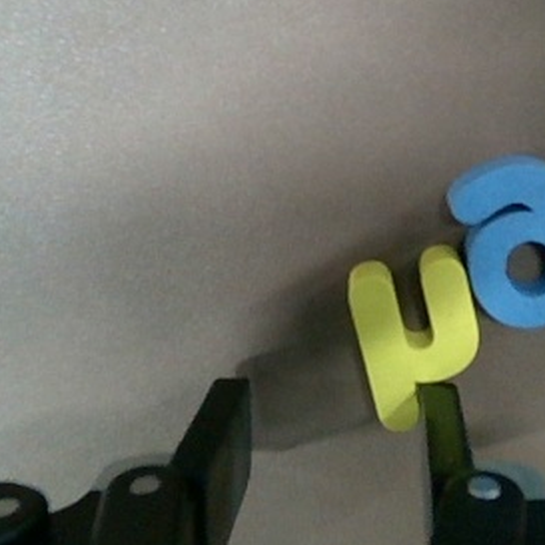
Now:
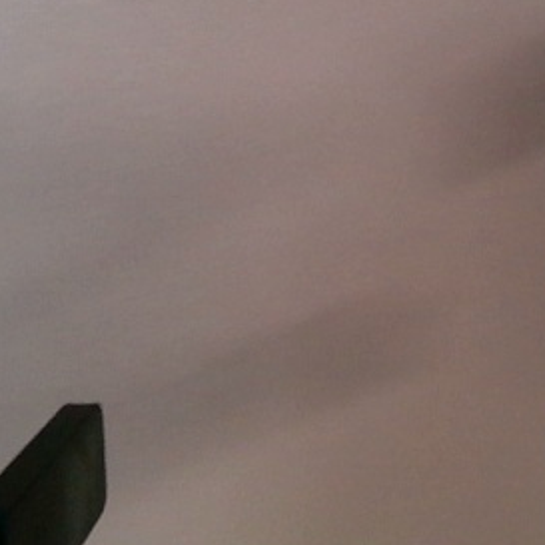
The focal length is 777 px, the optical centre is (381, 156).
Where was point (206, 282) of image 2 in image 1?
out of view
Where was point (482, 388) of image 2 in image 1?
out of view
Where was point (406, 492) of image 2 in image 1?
out of view
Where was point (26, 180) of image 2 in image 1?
out of view
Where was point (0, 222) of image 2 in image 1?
out of view
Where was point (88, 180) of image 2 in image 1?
out of view
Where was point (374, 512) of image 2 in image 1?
out of view
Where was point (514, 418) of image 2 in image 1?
out of view
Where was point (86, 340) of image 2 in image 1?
out of view
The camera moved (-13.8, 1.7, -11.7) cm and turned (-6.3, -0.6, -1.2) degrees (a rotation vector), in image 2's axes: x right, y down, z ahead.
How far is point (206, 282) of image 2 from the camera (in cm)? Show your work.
Same point in image 1: out of view, so can't triangulate
Depth ≈ 29.4 cm
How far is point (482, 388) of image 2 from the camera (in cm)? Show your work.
Same point in image 1: out of view, so can't triangulate
Depth ≈ 31.0 cm
